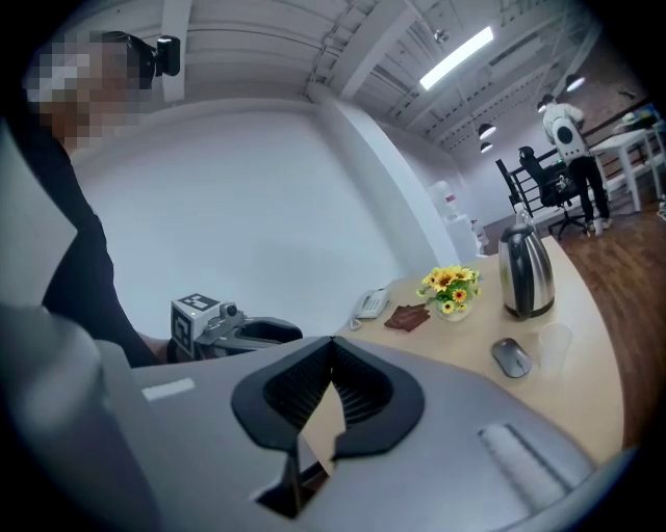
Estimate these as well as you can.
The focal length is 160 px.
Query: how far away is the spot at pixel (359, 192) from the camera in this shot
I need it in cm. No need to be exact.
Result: Its depth is about 127 cm.
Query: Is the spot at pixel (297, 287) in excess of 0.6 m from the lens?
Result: Yes.
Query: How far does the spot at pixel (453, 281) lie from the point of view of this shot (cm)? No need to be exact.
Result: Approximately 39 cm.
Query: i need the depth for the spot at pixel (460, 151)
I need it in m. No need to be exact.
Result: The depth is 3.66 m.
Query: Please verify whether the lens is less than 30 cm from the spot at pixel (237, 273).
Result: No.
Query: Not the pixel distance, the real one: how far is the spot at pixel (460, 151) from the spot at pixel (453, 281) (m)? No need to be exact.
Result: Close to 6.26 m.
